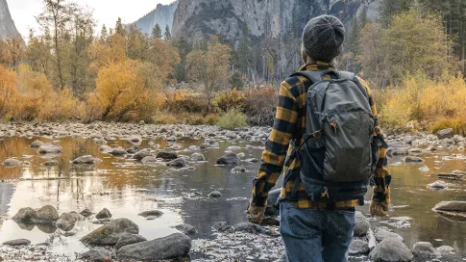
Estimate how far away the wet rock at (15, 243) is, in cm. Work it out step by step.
Edges: (2, 243), (30, 241)
Real span ≈ 35.4 cm
Apparent span = sqrt((30 - 2)^2 + (243 - 241)^2) = 28 px
Focal length ≈ 520 px
Distance from the camera = focal length * real span / apparent span = 520 * 35.4 / 28 = 657.4 cm
